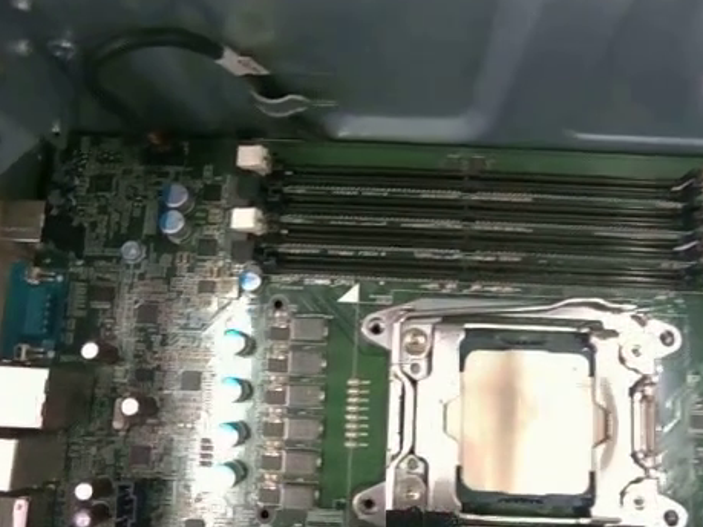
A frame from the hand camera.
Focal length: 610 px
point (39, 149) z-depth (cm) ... 21.5
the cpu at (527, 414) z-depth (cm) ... 18.2
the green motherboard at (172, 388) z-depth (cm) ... 19.8
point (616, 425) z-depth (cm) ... 18.0
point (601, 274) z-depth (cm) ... 19.6
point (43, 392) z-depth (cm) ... 17.1
